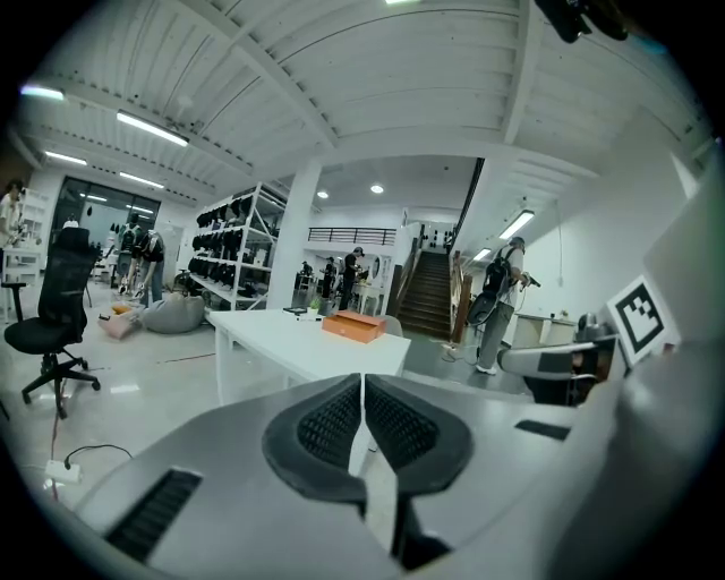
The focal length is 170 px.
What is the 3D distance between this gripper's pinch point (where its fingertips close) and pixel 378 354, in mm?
541

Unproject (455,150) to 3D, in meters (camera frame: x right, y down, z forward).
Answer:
(1.040, -1.543, 1.430)

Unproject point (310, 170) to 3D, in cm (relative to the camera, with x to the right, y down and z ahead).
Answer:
(-70.7, -167.3, 206.0)

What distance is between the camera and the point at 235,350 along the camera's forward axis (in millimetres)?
1678

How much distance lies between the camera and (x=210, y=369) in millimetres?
1206

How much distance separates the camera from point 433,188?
615.1cm

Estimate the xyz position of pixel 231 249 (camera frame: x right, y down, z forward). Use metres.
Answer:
(-1.525, -0.471, 1.703)

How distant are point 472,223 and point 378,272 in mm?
2392

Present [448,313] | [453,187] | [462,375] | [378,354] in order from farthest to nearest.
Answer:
1. [453,187]
2. [448,313]
3. [462,375]
4. [378,354]

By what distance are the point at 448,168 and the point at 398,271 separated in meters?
4.897

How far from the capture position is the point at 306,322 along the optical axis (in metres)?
0.870

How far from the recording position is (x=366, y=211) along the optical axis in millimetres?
7756

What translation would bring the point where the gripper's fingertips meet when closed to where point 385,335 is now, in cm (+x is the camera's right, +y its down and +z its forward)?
(12.3, 19.7, 79.1)

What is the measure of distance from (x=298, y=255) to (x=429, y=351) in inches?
90.31

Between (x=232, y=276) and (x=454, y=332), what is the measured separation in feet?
11.787

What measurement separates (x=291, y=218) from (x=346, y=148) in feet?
3.803

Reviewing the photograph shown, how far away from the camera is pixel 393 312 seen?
3.483 m

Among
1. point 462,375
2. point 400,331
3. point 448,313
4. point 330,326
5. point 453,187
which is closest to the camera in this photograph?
point 330,326

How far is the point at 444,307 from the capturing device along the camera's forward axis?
155.65 inches

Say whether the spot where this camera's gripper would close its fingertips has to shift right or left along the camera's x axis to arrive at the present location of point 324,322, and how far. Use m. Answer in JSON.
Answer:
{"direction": "left", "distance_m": 0.182}

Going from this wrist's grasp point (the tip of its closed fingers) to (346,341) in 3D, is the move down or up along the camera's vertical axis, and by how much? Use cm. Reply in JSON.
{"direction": "down", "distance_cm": 16.3}

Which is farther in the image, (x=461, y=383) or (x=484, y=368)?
(x=484, y=368)

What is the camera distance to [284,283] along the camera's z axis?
2.094 meters

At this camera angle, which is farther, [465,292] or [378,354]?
[465,292]

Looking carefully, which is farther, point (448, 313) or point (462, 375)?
point (448, 313)

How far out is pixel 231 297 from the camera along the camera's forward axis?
169.5 cm

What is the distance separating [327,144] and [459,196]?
6.367m
